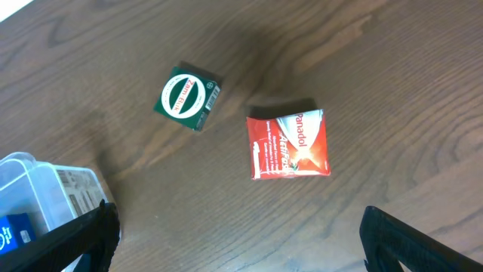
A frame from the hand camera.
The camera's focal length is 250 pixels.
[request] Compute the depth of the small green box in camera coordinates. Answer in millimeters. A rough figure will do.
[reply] 297mm, roughly.
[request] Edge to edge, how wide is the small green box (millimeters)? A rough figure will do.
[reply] I'd estimate 64mm.
